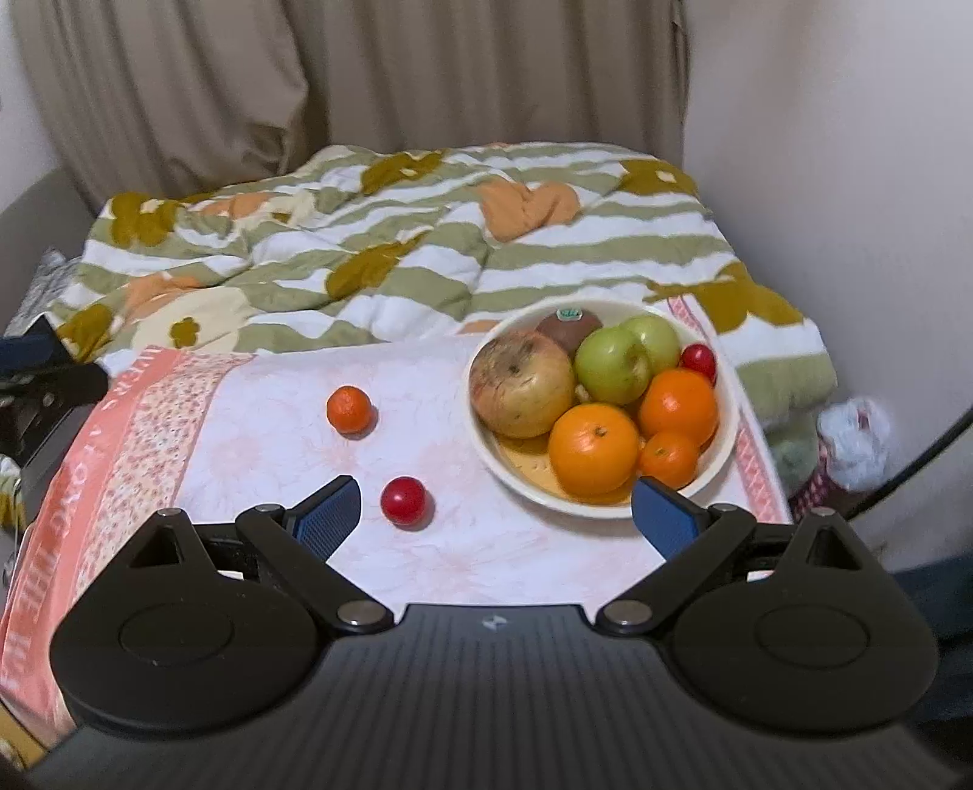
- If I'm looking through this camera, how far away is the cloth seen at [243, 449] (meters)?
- The cloth seen at [243, 449] sits about 0.339 meters away.
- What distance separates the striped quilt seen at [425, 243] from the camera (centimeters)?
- Its depth is about 77.2 centimeters.
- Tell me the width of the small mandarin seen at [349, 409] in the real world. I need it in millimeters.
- Close to 37 millimeters.
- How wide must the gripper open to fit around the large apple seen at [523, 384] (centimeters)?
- Roughly 6.9 centimeters.
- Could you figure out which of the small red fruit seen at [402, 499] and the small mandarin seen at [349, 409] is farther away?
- The small mandarin is deeper.
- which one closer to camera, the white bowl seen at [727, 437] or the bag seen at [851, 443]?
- The white bowl is in front.
